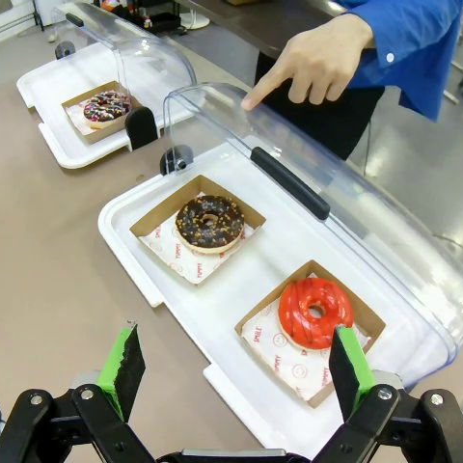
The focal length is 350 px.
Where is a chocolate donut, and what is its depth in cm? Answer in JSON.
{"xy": [210, 221], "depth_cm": 48.0}
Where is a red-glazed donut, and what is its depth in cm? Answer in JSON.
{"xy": [311, 332], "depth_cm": 38.6}
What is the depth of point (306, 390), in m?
0.378
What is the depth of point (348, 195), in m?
0.308
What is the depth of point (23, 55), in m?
2.220
